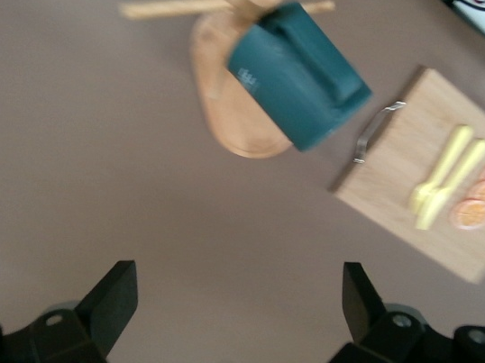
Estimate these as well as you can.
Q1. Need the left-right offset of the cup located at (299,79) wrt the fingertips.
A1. It comes to 38 millimetres to the right.

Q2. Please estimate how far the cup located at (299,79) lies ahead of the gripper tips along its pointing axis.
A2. 102 millimetres.

